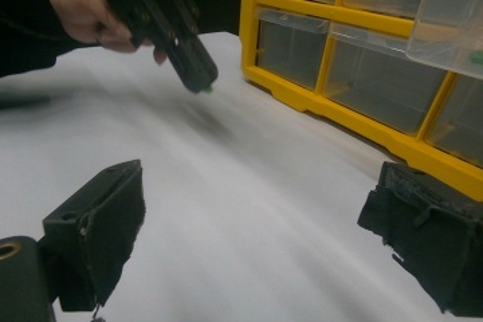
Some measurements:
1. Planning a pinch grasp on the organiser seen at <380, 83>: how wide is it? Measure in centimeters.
Close to 10.6 cm.
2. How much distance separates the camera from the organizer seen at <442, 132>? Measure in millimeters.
Looks like 252 mm.
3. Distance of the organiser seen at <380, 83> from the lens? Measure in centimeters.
28.3 cm or so.
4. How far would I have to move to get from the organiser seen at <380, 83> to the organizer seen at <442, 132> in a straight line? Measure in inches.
Looks like 2.8 in.
